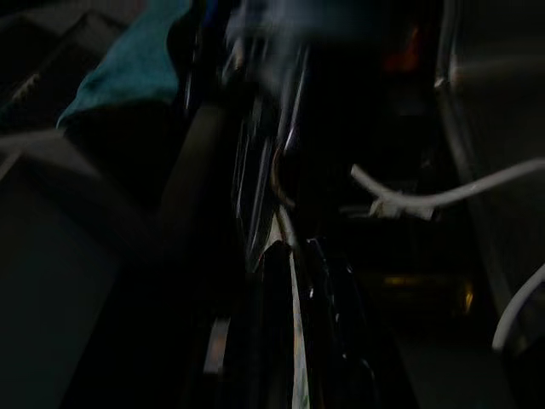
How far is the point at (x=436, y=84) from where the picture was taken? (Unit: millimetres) ~626 mm
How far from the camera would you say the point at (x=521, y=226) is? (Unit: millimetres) ~451 mm
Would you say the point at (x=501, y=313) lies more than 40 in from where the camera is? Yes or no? no
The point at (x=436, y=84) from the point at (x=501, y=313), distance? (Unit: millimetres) ~407 mm
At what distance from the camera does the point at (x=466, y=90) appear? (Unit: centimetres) ~59.5 cm
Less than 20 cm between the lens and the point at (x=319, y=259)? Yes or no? yes
